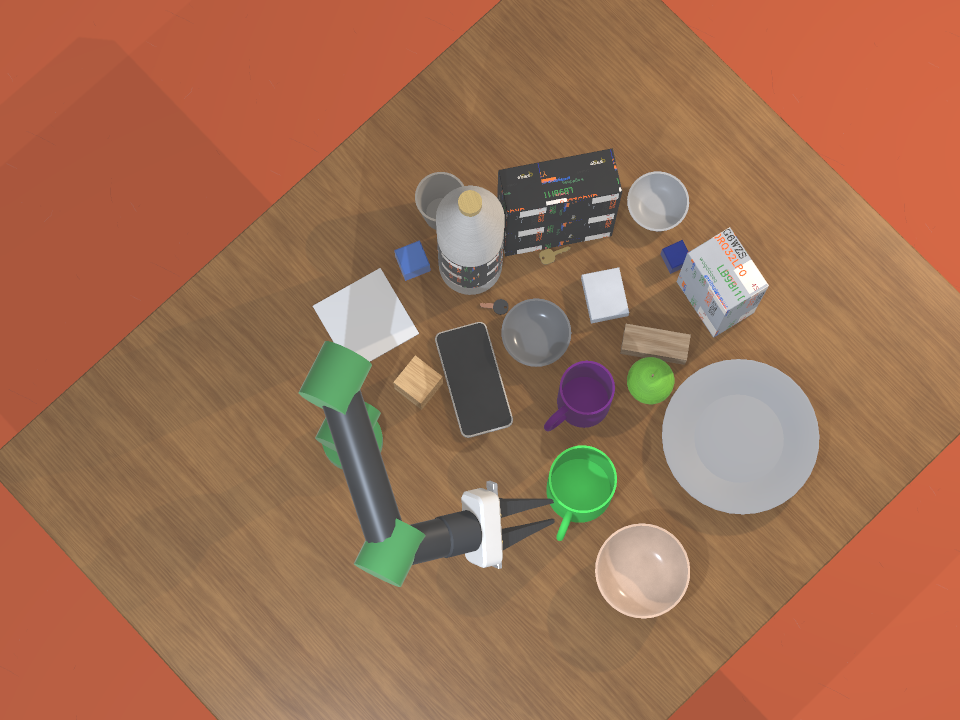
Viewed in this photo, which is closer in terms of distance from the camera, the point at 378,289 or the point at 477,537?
the point at 477,537

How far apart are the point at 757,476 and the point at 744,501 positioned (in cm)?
4.2

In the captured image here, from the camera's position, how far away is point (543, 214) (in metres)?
2.858

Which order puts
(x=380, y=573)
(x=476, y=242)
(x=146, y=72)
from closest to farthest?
(x=380, y=573)
(x=476, y=242)
(x=146, y=72)

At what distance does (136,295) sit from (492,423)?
978 millimetres

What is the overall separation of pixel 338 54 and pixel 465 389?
103.0 cm

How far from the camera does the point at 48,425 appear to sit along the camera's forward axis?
2.984 metres

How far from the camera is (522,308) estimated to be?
3.003 meters

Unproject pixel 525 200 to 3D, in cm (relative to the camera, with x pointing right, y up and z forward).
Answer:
(5.8, 20.5, 282.3)

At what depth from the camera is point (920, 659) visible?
3.603 m

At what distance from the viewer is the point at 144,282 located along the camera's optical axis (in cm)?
373.0

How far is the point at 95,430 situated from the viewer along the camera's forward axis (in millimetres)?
2983

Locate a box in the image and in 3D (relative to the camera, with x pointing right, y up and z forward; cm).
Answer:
(605, 295), at (17.2, 8.8, 300.1)

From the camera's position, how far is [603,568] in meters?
2.925

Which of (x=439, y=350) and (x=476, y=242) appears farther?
(x=439, y=350)

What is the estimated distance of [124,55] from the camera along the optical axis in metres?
3.813

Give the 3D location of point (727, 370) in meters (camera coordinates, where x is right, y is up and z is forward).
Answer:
(0.336, -0.014, 2.985)

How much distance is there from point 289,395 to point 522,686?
505mm

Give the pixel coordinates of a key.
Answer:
(551,255)
